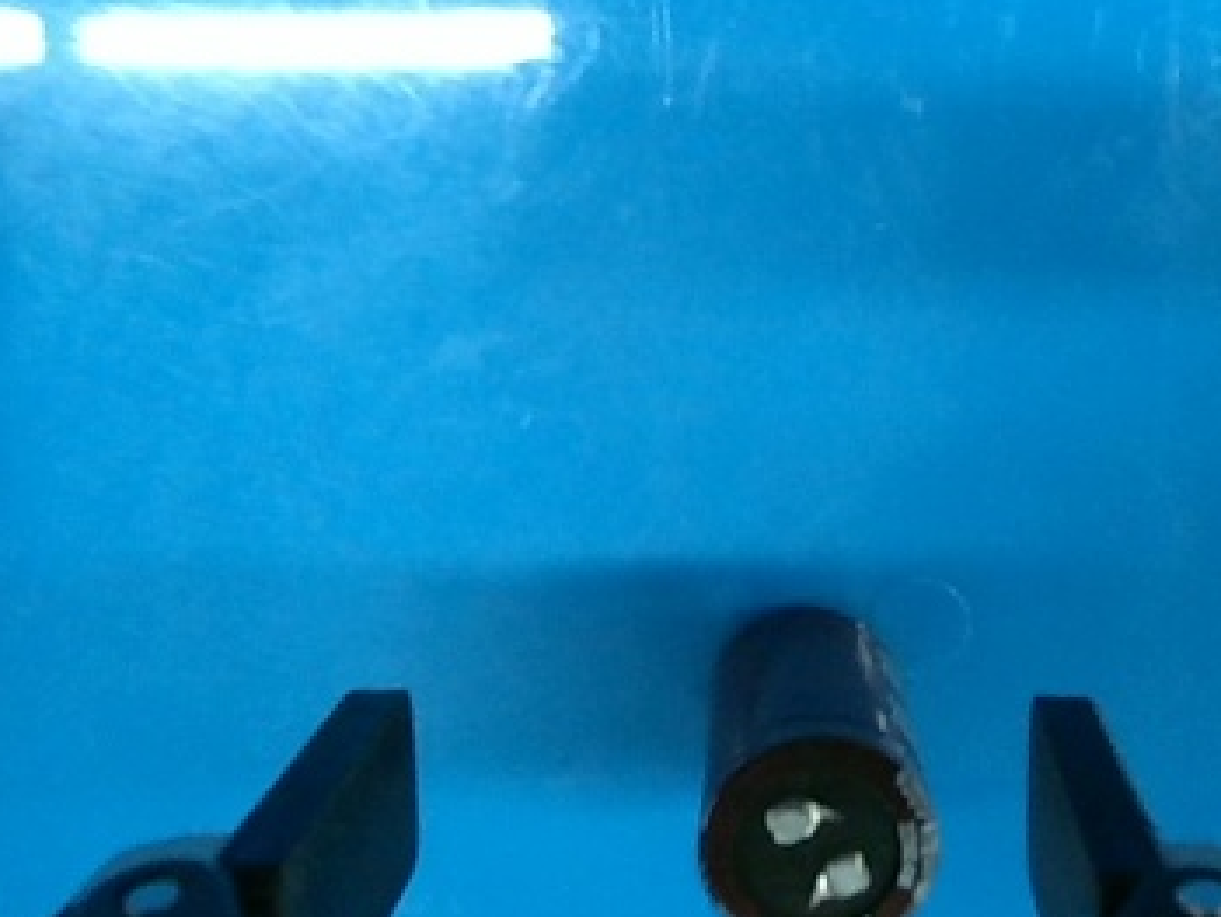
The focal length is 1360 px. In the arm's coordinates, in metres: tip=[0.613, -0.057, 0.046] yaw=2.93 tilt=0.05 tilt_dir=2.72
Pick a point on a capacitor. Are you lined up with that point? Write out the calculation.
Capacitor: pixel (818, 831)
Going straight down, the gripper lands at: (718, 797)
Error right in the image ≈ 0.012 m
Error up in the image ≈ -0.003 m
Image right, in the arm's axes = (cos(yaw), sin(yaw)) = (cos(2.93), sin(2.93)) = (-0.978, 0.210)
Image up, in the arm's axes = (-sin(yaw), cos(yaw)) = (-0.210, -0.978)
Move = error right * image right + error up * image up = 0.012 * (-0.978, 0.210) + (-0.003) * (-0.210, -0.978) = (-0.011, 0.005) m
Target = tip + move = (0.613, -0.057) + (-0.011, 0.005) = (0.602, -0.052) m
Distance to move = sqrt((-0.011)^2 + 0.005^2) = 0.012 m
Lined up (within 0.02 m)? 0.012 < 0.02, so yes
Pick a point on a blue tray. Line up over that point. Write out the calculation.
Blue tray: pixel (462, 165)
Going straight down, the gripper lands at: (718, 797)
Error right in the image ≈ -0.036 m
Error up in the image ≈ 0.077 m
Image right, in the arm's axes = (cos(yaw), sin(yaw)) = (cos(2.93), sin(2.93)) = (-0.978, 0.210)
Image up, in the arm's axes = (-sin(yaw), cos(yaw)) = (-0.210, -0.978)
Move = error right * image right + error up * image up = -0.036 * (-0.978, 0.210) + 0.077 * (-0.210, -0.978) = (0.019, -0.083) m
Target = tip + move = (0.613, -0.057) + (0.019, -0.083) = (0.632, -0.140) m
Distance to move = sqrt(0.019^2 + (-0.083)^2) = 0.085 m
Lined up to begin with (within 0.02 m)? 0.085 >= 0.02, so no
